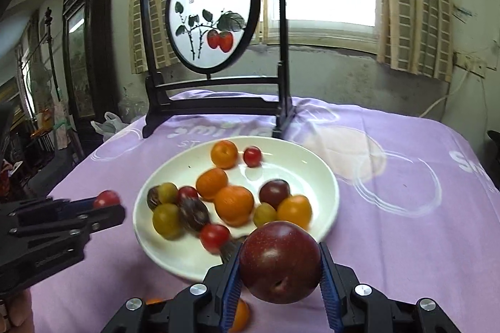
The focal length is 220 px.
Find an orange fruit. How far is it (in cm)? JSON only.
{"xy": [233, 201], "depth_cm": 23.2}
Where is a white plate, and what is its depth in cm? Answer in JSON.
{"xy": [289, 162], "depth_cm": 32.9}
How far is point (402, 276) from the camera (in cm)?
19.5
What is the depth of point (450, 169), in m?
0.316
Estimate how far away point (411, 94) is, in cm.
84.2
